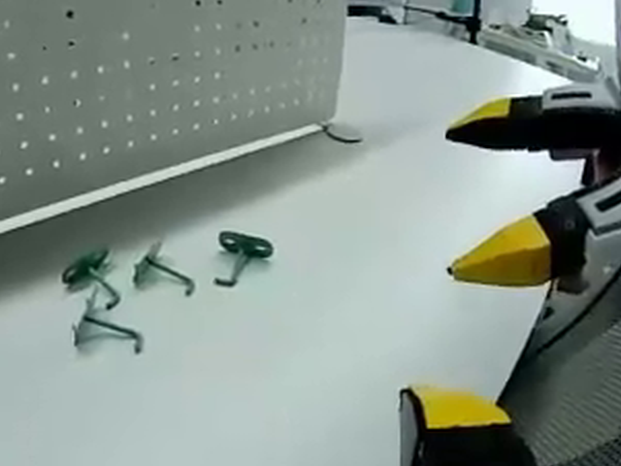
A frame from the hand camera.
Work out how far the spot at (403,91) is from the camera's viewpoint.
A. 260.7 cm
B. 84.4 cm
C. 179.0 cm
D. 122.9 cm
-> B
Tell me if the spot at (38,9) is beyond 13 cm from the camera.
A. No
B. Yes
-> B
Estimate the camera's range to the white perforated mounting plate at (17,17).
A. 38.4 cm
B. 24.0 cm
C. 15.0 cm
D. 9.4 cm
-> B
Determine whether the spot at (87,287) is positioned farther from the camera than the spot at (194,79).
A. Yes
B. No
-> B
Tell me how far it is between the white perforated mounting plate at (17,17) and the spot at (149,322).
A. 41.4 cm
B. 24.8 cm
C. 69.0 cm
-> B
